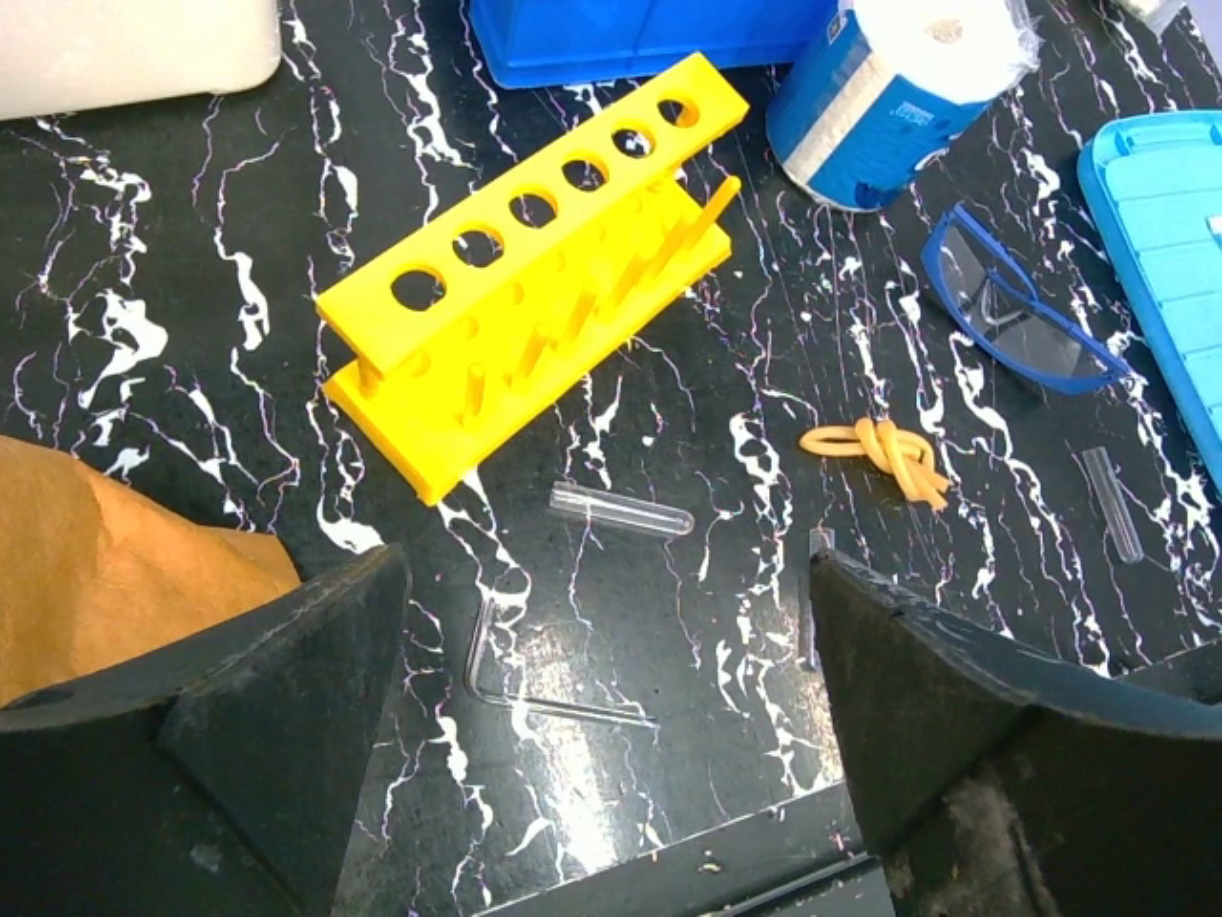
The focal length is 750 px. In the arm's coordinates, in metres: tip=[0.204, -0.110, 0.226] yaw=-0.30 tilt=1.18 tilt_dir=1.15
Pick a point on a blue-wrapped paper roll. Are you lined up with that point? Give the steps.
Blue-wrapped paper roll: pixel (892, 77)
Spot straight below the gripper: (479, 637)
Gap right in the image ≈ 0.187 m
Gap up in the image ≈ 0.287 m
Image right, in the arm's axes = (cos(yaw), sin(yaw)) = (cos(-0.30), sin(-0.30)) = (0.955, -0.296)
Image up, in the arm's axes = (-sin(yaw), cos(yaw)) = (0.296, 0.955)
Move = gap right × image right + gap up × image up = 0.187 × (0.955, -0.296) + 0.287 × (0.296, 0.955) = (0.264, 0.219) m
Goal = tip + move = (0.204, -0.110) + (0.264, 0.219) = (0.468, 0.109) m
Length of the move = √(0.264² + 0.219²) = 0.343 m
Lined up (within 0.02 m)? 0.343 ≥ 0.02, so no
